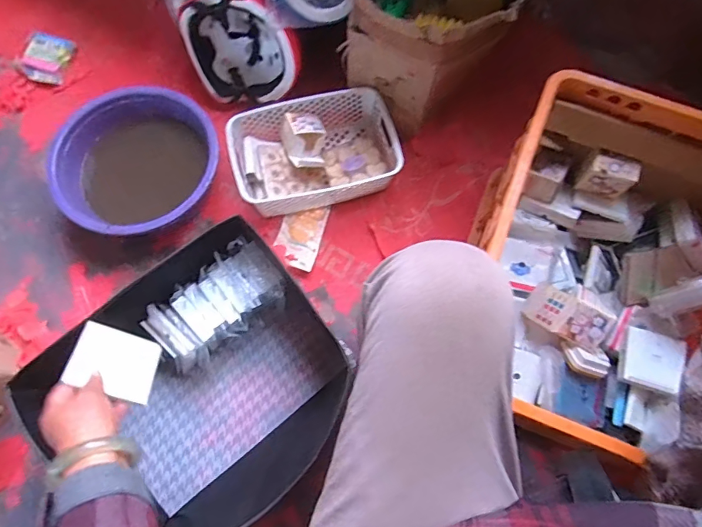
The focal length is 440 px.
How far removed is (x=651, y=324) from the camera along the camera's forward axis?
2.360 feet

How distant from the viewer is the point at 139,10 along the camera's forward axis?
3.354ft

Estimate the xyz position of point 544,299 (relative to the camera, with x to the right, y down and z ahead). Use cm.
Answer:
(30.7, 5.6, 70.5)

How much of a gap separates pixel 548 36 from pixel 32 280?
45.50 inches

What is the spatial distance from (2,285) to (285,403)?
1.919ft

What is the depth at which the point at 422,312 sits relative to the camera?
1.105 ft

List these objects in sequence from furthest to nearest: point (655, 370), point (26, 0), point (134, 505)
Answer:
point (26, 0) > point (655, 370) > point (134, 505)

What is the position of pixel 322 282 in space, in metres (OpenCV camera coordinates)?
(-0.054, 0.036, 0.839)

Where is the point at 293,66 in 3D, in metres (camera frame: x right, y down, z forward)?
(-0.108, -0.370, 0.835)

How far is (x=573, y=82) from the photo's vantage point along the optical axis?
63.1 centimetres

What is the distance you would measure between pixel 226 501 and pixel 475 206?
688mm

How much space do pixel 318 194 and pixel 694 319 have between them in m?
0.647

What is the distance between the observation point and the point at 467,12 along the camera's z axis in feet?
2.656

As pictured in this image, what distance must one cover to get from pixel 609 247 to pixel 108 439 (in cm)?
79.1

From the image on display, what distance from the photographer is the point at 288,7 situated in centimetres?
76.3

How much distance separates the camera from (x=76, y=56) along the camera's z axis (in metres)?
0.980

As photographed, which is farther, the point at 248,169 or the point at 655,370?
the point at 248,169

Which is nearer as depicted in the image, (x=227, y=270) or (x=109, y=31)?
(x=227, y=270)

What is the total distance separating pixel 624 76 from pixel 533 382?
2.440 feet

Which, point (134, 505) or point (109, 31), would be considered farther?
point (109, 31)

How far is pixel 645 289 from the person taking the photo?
75.2 centimetres

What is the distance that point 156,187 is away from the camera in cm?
91.5

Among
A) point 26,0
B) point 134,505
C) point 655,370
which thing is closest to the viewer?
point 134,505
